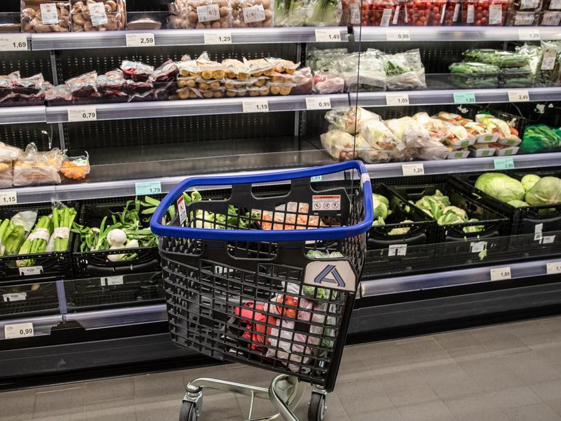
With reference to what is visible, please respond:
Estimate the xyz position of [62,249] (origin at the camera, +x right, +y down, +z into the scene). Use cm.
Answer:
(-99, 18, 252)

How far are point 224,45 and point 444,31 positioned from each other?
1167 millimetres

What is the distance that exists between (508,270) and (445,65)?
51.9 inches

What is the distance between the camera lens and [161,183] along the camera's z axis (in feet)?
8.59

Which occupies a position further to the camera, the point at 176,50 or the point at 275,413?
the point at 176,50

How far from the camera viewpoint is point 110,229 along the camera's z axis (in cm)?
266

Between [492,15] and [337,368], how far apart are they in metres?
2.22

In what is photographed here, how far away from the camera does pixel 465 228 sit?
3015 millimetres

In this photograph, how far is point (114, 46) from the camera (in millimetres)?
2458

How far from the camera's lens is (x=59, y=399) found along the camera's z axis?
7.87 feet

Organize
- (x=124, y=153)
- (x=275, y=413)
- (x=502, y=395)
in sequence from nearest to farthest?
1. (x=275, y=413)
2. (x=502, y=395)
3. (x=124, y=153)

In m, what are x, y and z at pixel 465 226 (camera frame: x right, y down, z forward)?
(0.96, 0.08, 3.00)

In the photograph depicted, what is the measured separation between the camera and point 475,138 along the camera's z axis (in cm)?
312

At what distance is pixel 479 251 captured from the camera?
118 inches

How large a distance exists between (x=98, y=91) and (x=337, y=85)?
3.84 ft

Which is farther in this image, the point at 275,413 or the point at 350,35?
the point at 350,35

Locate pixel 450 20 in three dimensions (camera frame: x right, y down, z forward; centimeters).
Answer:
(88, -99, 301)

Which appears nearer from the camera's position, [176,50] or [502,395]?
[502,395]

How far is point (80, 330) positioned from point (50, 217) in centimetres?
60

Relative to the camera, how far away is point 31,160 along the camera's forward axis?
2.61m

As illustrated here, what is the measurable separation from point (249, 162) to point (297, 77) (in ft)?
1.58

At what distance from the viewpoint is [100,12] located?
2466mm

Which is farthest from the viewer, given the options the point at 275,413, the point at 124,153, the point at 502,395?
the point at 124,153
